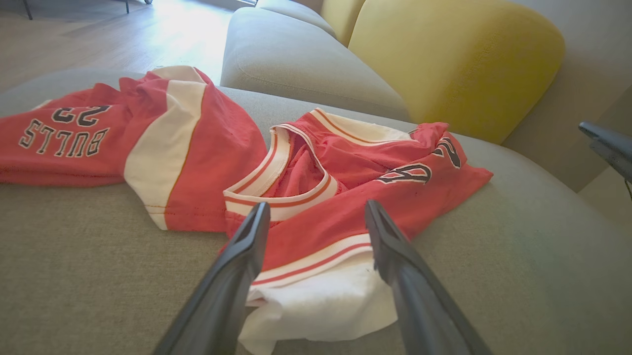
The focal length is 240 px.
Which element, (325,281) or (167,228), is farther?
(167,228)

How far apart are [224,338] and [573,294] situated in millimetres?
393

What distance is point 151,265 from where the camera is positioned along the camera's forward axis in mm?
160

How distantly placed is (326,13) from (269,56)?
1851 mm

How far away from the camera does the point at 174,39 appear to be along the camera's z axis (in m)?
1.604

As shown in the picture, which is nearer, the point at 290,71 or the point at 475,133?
the point at 290,71

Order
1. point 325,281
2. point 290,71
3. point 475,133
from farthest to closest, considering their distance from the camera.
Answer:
1. point 475,133
2. point 290,71
3. point 325,281

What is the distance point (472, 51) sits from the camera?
0.634 metres

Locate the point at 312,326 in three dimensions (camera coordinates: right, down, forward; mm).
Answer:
(-2, 72, 125)

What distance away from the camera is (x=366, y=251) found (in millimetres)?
164

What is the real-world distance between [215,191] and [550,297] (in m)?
0.361

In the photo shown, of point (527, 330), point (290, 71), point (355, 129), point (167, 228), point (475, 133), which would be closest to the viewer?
point (167, 228)

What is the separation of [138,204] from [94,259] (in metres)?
0.048

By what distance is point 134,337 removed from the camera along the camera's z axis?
134 millimetres

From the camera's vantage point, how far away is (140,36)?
147.4 cm

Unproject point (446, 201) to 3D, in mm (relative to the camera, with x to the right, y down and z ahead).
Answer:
(150, 16, 276)

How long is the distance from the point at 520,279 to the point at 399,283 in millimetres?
276

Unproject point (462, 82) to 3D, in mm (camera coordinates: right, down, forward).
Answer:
(412, -300, 669)

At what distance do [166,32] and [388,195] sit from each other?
2.147m

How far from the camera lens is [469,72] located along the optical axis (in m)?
0.654

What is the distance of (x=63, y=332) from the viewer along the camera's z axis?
125 millimetres

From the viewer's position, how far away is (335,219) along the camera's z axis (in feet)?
0.613
